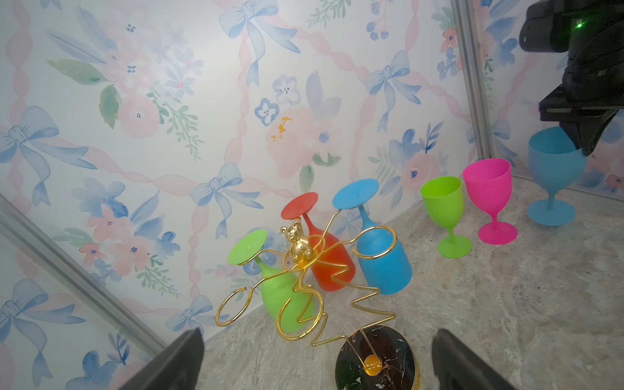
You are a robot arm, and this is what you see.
Out of the spot at (575, 88) and the spot at (201, 103), closest to the camera is the spot at (575, 88).
The camera sees the spot at (595, 212) at a depth of 48.4 cm.
Looking at the spot at (149, 250) and the spot at (363, 357), the camera sits closer to the spot at (363, 357).
From the viewpoint of this photo, the spot at (207, 288) is 71.9 cm away.
By my estimate, the spot at (279, 75) is 62.8 cm from the camera.
